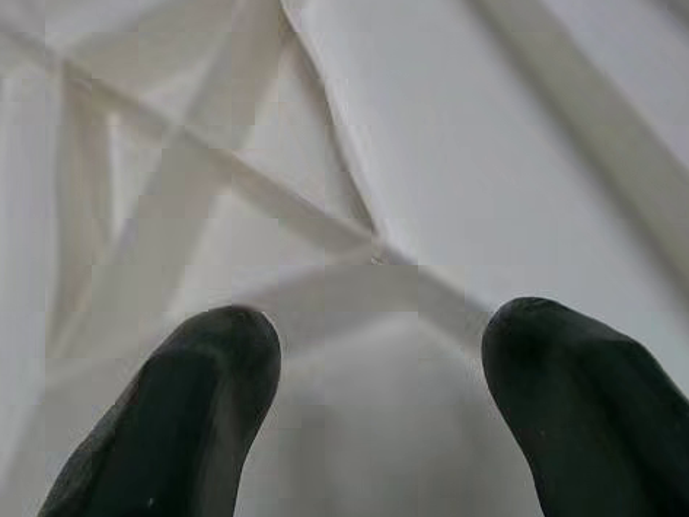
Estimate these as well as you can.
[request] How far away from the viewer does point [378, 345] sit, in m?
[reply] It's 0.152 m away.
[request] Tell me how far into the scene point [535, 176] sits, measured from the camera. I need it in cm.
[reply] Looks like 16.7 cm.
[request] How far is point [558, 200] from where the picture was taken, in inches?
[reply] 6.4 in.
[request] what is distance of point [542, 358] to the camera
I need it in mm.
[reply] It's roughly 83 mm from the lens.
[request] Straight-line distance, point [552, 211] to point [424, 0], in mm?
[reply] They're about 108 mm apart.
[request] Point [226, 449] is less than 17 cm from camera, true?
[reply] Yep.
